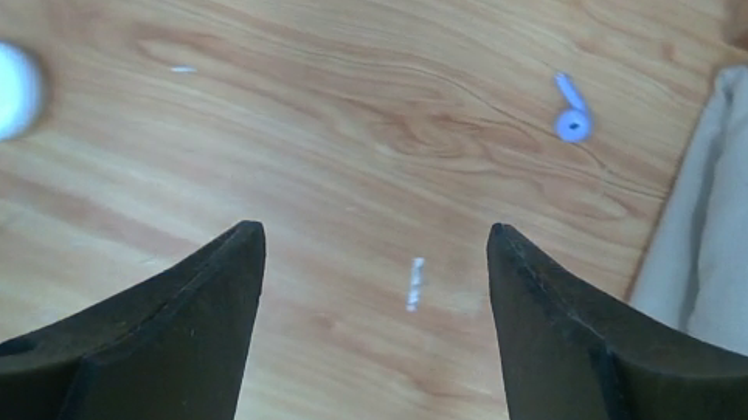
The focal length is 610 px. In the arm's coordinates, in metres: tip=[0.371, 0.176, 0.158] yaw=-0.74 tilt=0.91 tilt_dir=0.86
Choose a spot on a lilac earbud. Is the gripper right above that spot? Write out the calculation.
Lilac earbud: pixel (571, 126)
Where the gripper would land: (399, 213)
Error right in the picture: about 0.082 m
Error up in the picture: about 0.042 m
Picture right, in the arm's axes = (cos(yaw), sin(yaw)) = (cos(-0.74), sin(-0.74)) = (0.738, -0.674)
Picture up, in the arm's axes = (-sin(yaw), cos(yaw)) = (0.674, 0.738)
Move = error right * picture right + error up * picture up = 0.082 * (0.738, -0.674) + 0.042 * (0.674, 0.738) = (0.089, -0.024) m
Target = tip + move = (0.371, 0.176) + (0.089, -0.024) = (0.460, 0.152) m
Length of the move = sqrt(0.089^2 + (-0.024)^2) = 0.092 m
Lined up (within 0.02 m)? 0.092 >= 0.02, so no
